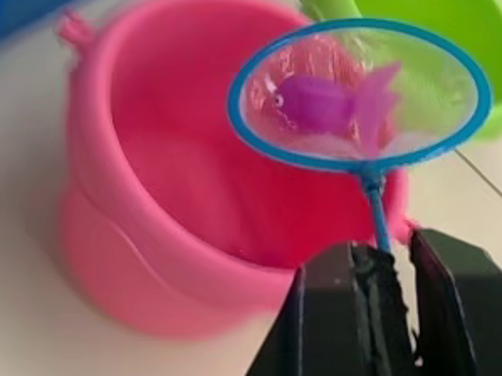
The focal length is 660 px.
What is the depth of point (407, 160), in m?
0.18
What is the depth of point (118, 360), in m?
0.27
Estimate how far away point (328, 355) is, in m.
0.07
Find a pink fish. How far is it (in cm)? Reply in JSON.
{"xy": [316, 104], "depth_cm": 19.3}
